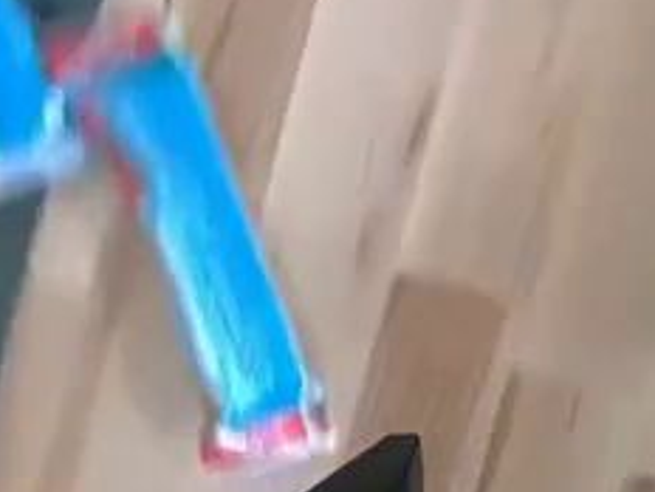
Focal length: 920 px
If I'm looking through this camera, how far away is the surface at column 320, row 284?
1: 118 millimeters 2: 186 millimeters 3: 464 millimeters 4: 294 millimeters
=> 4: 294 millimeters
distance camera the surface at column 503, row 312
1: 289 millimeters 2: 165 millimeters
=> 1: 289 millimeters
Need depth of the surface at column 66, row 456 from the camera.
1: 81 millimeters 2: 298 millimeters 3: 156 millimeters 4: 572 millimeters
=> 2: 298 millimeters
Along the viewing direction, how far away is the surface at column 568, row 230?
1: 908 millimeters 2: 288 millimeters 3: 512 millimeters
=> 2: 288 millimeters
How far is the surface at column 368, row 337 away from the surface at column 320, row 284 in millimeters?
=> 23 millimeters
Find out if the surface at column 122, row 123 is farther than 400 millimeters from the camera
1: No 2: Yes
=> 1: No
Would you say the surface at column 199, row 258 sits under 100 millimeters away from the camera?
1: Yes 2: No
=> 2: No
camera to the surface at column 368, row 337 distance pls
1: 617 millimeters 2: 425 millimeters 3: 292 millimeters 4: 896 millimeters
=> 3: 292 millimeters
